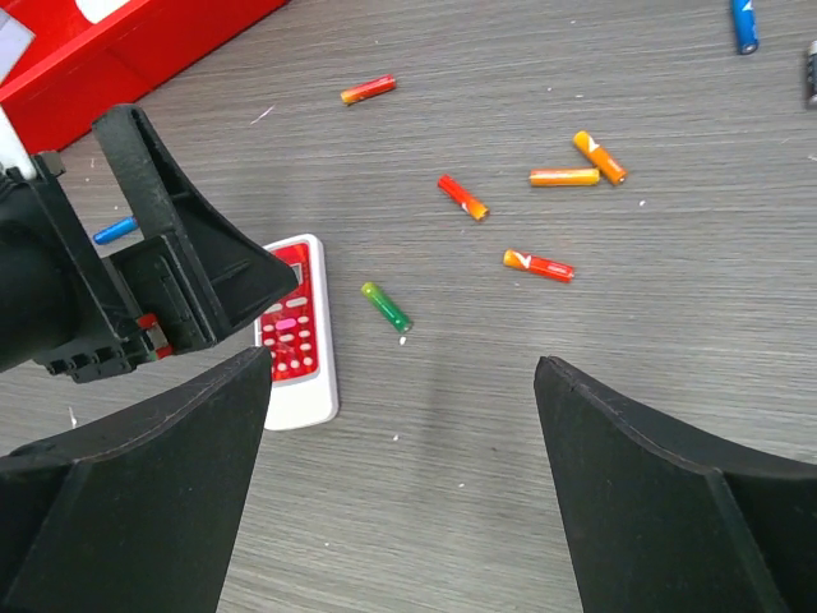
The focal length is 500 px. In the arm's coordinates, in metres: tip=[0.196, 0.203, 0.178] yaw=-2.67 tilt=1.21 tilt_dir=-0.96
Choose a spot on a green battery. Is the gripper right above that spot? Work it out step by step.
Green battery: at (373, 293)
Where the gripper would land: (497, 416)
Gap right in the picture ≈ -0.076 m
Gap up in the picture ≈ 0.082 m
Picture right, in the arm's axes = (cos(yaw), sin(yaw)) = (cos(-2.67), sin(-2.67)) = (-0.891, -0.454)
Picture up, in the arm's axes = (-sin(yaw), cos(yaw)) = (0.454, -0.891)
Move = gap right × picture right + gap up × picture up = -0.076 × (-0.891, -0.454) + 0.082 × (0.454, -0.891) = (0.105, -0.039) m
New position = tip + move = (0.196, 0.203) + (0.105, -0.039) = (0.301, 0.164) m
Distance to move = √(0.105² + (-0.039)²) = 0.112 m
Lined up (within 0.02 m)? 0.112 ≥ 0.02, so no
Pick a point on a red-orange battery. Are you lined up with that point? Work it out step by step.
Red-orange battery: at (520, 261)
Where the gripper would land: (497, 416)
Gap right in the picture ≈ 0.020 m
Gap up in the picture ≈ 0.093 m
Picture right, in the arm's axes = (cos(yaw), sin(yaw)) = (cos(-2.67), sin(-2.67)) = (-0.891, -0.454)
Picture up, in the arm's axes = (-sin(yaw), cos(yaw)) = (0.454, -0.891)
Move = gap right × picture right + gap up × picture up = 0.020 × (-0.891, -0.454) + 0.093 × (0.454, -0.891) = (0.024, -0.092) m
New position = tip + move = (0.196, 0.203) + (0.024, -0.092) = (0.220, 0.111) m
Distance to move = √(0.024² + (-0.092)²) = 0.095 m
Lined up (within 0.02 m)? 0.095 ≥ 0.02, so no
